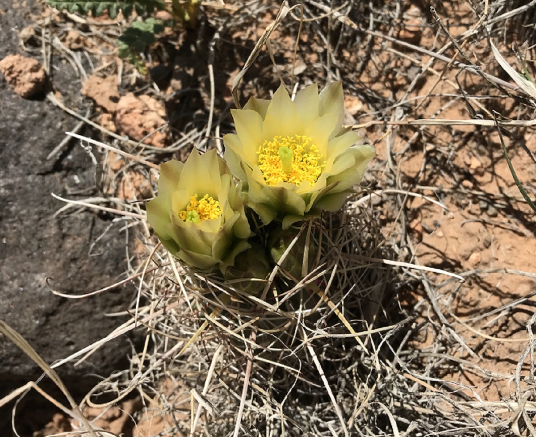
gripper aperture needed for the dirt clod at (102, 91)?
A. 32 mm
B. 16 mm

B. 16 mm

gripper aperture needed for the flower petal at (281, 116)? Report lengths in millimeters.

12 mm

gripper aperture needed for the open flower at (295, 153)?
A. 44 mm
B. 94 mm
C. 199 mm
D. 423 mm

A. 44 mm

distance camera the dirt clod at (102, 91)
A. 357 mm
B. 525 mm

A. 357 mm

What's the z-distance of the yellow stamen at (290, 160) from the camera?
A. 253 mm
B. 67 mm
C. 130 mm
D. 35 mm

A. 253 mm

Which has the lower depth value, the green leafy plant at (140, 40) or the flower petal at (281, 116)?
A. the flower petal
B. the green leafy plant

A. the flower petal

